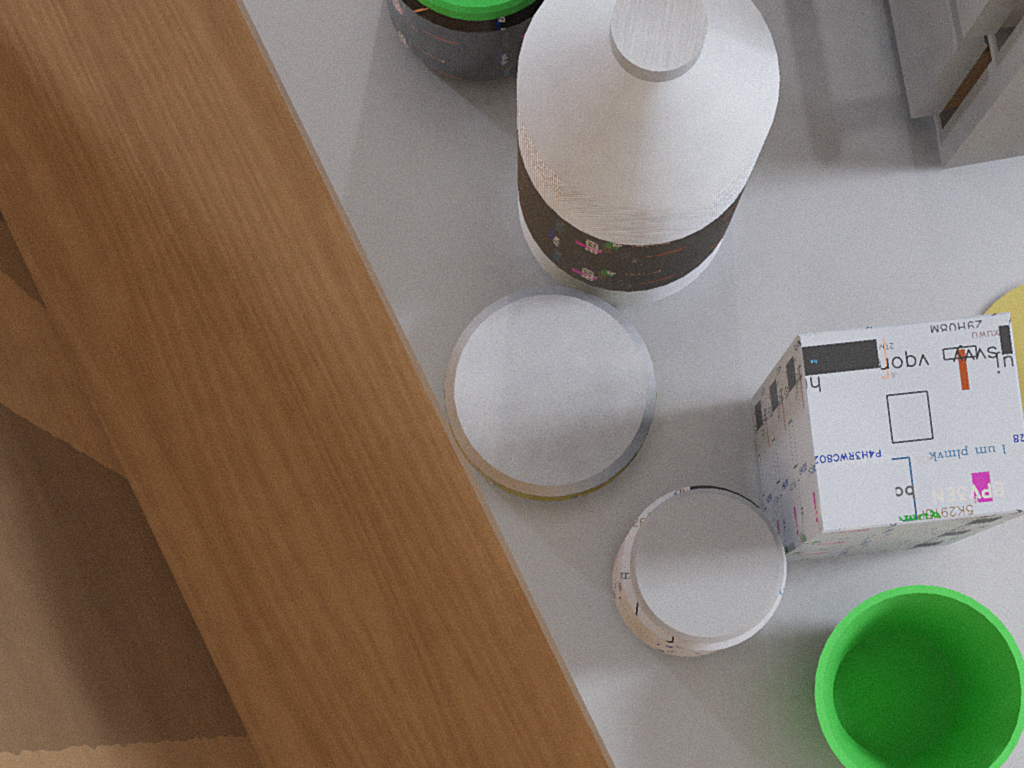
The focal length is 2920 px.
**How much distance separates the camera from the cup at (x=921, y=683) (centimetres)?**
118.2

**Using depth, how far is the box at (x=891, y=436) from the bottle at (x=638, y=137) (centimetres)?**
14.1

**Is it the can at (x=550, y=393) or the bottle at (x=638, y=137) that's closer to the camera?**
bottle

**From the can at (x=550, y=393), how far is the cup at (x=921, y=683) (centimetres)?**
19.2

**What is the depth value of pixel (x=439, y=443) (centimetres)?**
198.3

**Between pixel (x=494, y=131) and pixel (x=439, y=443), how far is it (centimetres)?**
78.6

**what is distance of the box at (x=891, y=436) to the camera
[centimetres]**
99.3

